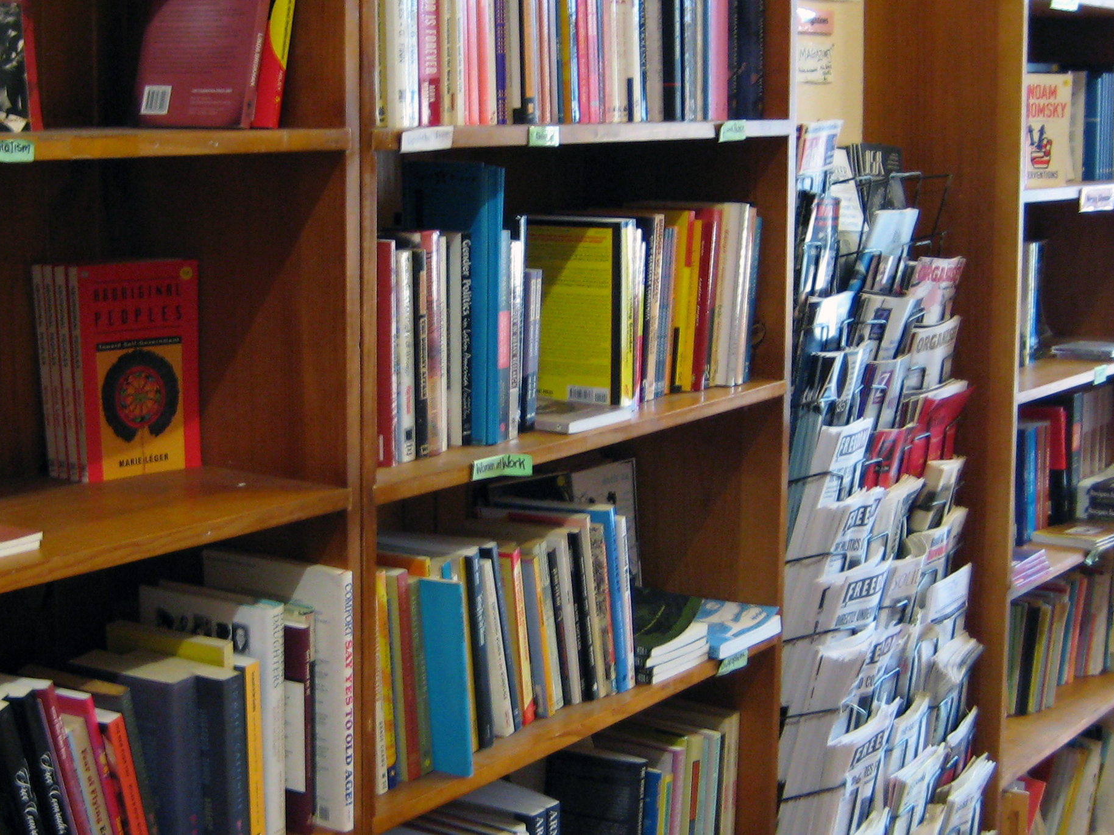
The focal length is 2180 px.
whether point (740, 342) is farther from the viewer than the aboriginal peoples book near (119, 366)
Yes
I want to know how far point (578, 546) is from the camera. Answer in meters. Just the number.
2.42
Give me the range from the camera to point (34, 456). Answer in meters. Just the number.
2.15
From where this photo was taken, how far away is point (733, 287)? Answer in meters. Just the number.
2.56
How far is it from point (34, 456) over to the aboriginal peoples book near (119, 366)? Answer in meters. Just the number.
0.14
